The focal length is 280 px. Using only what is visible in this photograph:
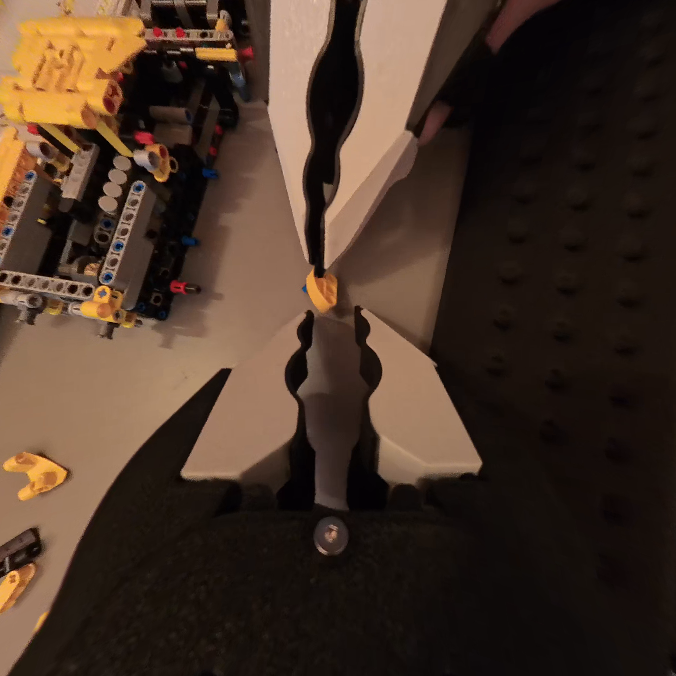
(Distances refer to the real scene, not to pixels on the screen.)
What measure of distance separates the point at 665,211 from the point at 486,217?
0.074 metres

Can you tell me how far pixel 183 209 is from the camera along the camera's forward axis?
17.2cm

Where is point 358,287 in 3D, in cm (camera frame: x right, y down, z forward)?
(1.2, -2.9, 16.1)

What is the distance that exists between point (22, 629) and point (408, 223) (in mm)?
298

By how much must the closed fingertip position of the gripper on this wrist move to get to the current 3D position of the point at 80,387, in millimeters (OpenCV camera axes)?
(-155, 44, 17)

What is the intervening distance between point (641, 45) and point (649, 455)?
0.200m

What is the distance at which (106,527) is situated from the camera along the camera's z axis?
54 mm

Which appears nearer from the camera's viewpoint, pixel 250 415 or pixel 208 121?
pixel 250 415

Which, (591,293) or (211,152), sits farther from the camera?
(211,152)

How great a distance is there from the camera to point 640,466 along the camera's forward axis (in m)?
0.109

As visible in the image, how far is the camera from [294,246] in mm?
171

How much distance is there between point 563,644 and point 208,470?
2.60 inches

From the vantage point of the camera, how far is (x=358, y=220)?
0.397 feet

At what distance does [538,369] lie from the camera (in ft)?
0.397

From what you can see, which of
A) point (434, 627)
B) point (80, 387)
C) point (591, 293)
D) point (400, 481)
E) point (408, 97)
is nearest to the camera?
point (434, 627)

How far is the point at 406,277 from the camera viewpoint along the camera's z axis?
158 mm

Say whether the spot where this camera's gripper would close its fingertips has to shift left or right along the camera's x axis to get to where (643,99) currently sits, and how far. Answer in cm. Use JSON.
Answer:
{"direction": "right", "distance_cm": 15.0}

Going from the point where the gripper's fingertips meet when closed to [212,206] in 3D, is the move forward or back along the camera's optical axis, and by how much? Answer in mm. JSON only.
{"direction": "forward", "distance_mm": 31}

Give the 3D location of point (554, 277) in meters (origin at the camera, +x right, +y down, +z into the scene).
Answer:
(0.097, -0.027, 0.128)

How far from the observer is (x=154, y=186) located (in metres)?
0.160

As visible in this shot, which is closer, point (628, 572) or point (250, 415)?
point (250, 415)

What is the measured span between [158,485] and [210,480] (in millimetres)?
11

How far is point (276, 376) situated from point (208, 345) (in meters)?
0.094

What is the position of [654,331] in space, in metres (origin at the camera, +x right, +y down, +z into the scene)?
(0.132, -0.003, 0.118)

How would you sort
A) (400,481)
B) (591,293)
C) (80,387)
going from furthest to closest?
(80,387), (591,293), (400,481)

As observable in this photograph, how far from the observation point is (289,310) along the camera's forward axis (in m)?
0.163

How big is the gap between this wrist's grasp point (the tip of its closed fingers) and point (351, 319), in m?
0.010
